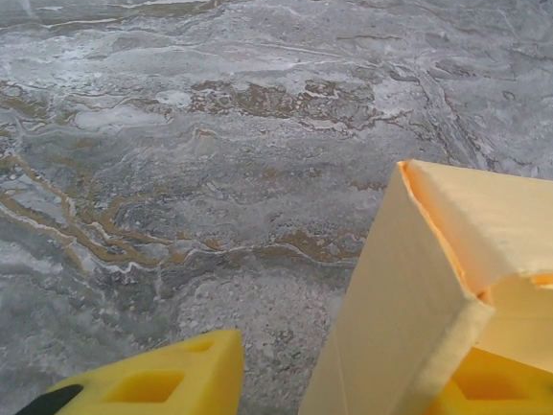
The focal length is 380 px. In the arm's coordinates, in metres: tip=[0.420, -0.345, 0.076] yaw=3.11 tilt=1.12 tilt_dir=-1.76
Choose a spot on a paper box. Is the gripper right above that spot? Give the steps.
Paper box: pixel (493, 261)
Where the gripper would land: (270, 393)
Gap right in the picture ≈ 0.009 m
Gap up in the picture ≈ -0.003 m
Picture right, in the arm's axes = (cos(yaw), sin(yaw)) = (cos(3.11), sin(3.11)) = (-1.000, 0.032)
Picture up, in the arm's axes = (-sin(yaw), cos(yaw)) = (-0.032, -1.000)
Move = gap right * picture right + gap up * picture up = 0.009 * (-1.000, 0.032) + (-0.003) * (-0.032, -1.000) = (-0.009, 0.003) m
New position = tip + move = (0.420, -0.345) + (-0.009, 0.003) = (0.411, -0.342) m
Distance to move = sqrt((-0.009)^2 + 0.003^2) = 0.009 m
Lined up (within 0.02 m)? 0.009 < 0.02, so yes
